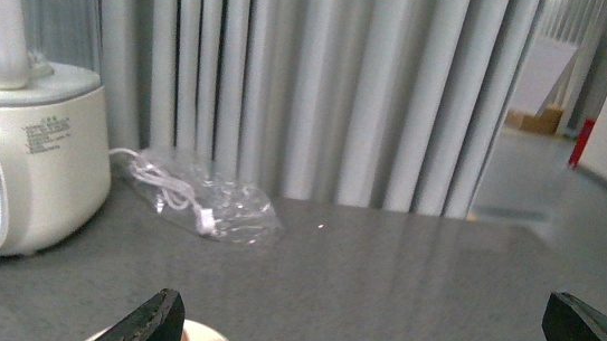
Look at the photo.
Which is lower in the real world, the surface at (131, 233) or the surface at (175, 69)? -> the surface at (131, 233)
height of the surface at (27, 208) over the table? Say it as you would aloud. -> seven centimetres
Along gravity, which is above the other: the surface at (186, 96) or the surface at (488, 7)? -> the surface at (488, 7)
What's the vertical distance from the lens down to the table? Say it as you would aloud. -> twenty-nine centimetres
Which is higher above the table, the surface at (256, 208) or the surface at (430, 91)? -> the surface at (430, 91)
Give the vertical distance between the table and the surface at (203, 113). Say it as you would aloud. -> twelve centimetres
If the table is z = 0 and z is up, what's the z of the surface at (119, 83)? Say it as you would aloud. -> fifteen centimetres
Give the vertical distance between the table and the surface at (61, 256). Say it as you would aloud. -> zero centimetres
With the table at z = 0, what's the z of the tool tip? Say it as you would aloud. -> twenty-three centimetres
